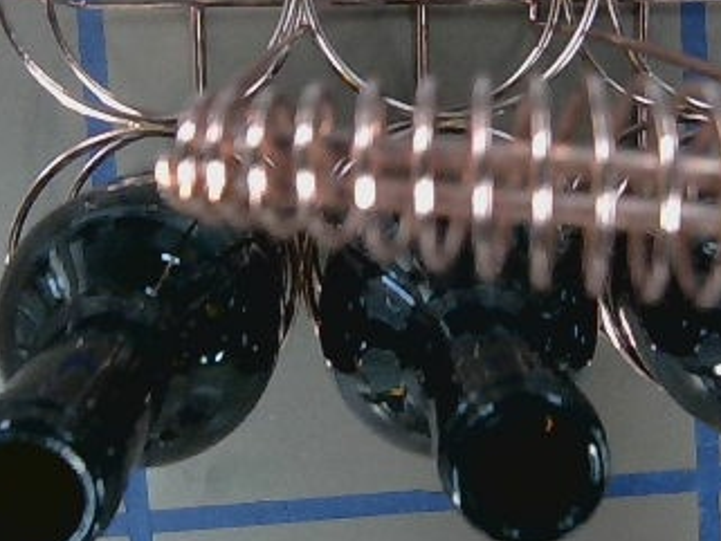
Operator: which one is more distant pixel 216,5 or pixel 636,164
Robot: Between pixel 216,5 and pixel 636,164, the one lying at greater depth is pixel 216,5.
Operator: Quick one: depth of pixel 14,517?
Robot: Pixel 14,517 sits 17.0 cm from the camera.
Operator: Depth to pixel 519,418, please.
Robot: From the lens, pixel 519,418 is about 16.7 cm away.
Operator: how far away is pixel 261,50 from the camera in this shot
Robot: The estimated depth of pixel 261,50 from the camera is 40.7 cm.
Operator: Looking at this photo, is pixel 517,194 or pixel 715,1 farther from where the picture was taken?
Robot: Of the two, pixel 517,194 and pixel 715,1, the farther is pixel 715,1.
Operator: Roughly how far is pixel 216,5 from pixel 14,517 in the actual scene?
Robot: Pixel 216,5 and pixel 14,517 are 27.4 cm apart.
